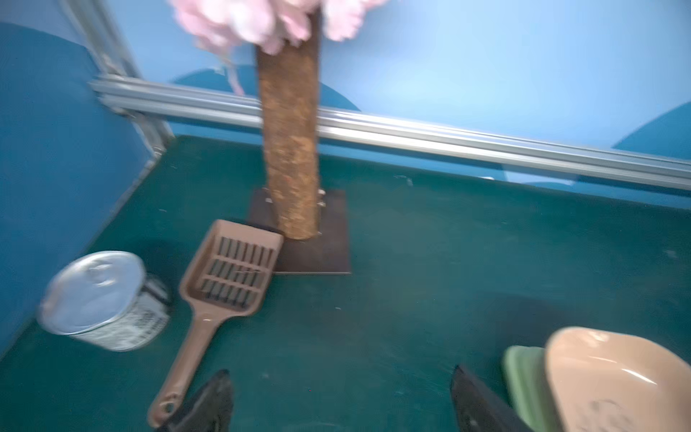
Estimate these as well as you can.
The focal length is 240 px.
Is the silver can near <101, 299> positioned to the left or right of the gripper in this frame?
left
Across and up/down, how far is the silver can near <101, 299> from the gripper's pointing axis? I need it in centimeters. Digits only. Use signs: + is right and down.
-20.9, 5.5
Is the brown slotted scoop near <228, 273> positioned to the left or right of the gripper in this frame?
left
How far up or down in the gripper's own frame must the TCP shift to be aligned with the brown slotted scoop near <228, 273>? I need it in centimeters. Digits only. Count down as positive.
8.0
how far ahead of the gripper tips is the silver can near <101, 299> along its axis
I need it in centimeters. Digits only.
10.1
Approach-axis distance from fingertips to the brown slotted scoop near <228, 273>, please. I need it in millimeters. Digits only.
170
